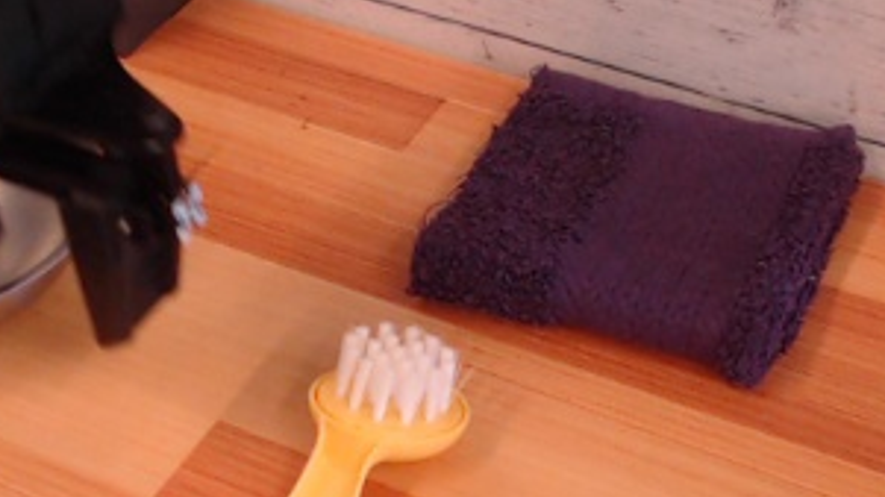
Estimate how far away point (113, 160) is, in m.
0.405
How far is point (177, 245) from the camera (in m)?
0.437
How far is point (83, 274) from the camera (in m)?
0.422
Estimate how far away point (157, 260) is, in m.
0.443
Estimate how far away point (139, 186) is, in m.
0.409
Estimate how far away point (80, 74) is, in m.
0.410
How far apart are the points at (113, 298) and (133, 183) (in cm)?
3.2
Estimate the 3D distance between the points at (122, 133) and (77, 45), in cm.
3.4
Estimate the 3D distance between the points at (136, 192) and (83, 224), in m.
0.014
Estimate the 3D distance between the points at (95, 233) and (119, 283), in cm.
1.6
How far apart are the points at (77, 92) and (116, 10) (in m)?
0.030
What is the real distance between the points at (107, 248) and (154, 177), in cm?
2.1
